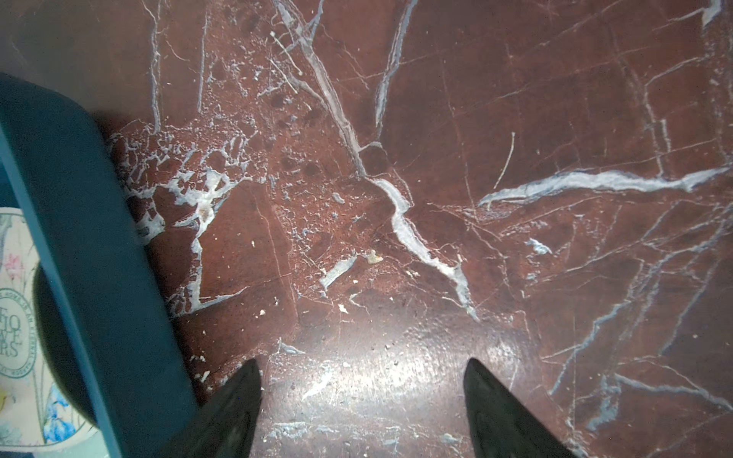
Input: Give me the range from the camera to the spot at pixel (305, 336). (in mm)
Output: 197mm
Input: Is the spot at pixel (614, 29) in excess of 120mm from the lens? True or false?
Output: true
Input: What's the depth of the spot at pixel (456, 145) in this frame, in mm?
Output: 168mm
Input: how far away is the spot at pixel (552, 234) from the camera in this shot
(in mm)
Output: 162mm
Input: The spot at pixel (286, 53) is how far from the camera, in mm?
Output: 183mm
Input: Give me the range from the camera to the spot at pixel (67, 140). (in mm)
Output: 174mm
